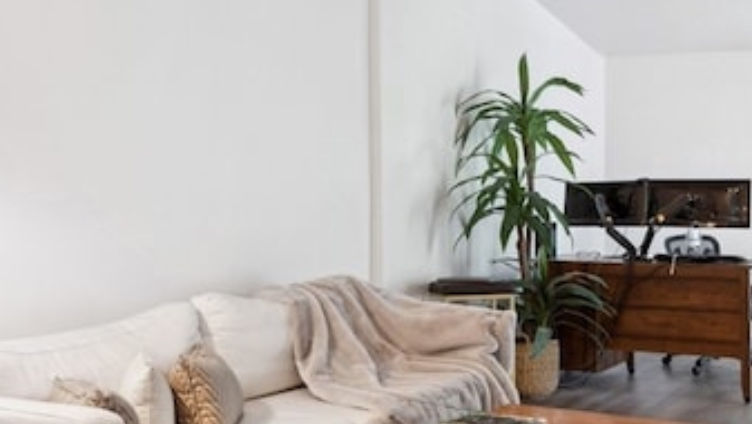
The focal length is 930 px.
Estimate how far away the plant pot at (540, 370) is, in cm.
487.5
